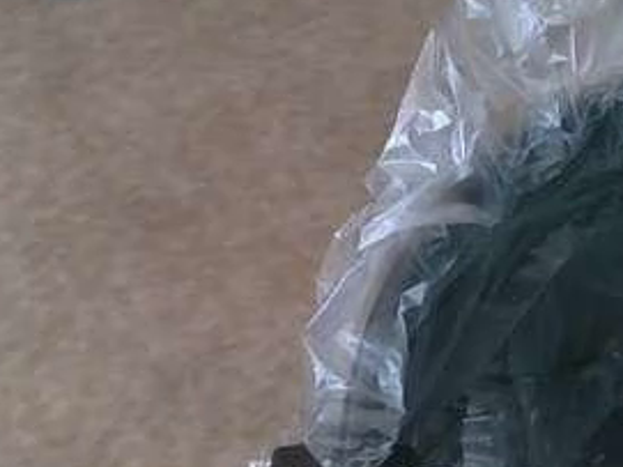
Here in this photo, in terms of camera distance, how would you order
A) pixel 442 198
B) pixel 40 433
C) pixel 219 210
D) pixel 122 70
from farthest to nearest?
pixel 122 70
pixel 219 210
pixel 40 433
pixel 442 198

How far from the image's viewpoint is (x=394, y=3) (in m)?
0.641

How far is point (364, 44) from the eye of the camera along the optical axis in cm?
62.0

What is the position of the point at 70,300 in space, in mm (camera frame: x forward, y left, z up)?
(506, 136, -38)

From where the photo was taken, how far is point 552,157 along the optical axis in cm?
19.4

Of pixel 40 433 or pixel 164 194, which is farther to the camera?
pixel 164 194

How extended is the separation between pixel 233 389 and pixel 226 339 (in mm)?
30

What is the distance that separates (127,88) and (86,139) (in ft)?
0.151

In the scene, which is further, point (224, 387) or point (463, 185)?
point (224, 387)

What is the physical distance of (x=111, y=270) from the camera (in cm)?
51.8

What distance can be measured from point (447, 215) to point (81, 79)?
0.443m

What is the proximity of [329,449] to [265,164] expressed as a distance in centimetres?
40.1

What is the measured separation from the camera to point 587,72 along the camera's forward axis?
19.2 cm

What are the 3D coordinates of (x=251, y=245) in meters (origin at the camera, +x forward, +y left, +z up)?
(0.537, 0.036, -0.007)

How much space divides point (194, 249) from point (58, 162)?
0.101 metres

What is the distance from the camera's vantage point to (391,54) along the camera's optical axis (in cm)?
62.0

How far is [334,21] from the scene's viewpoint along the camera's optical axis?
627 mm

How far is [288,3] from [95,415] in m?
0.313

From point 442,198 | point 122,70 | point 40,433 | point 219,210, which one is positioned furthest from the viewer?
point 122,70

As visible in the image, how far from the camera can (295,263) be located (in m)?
0.535

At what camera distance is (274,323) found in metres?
0.515

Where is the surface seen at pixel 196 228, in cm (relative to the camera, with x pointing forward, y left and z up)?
(53.8, 6.8, 0.2)

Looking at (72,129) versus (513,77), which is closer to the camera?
(513,77)
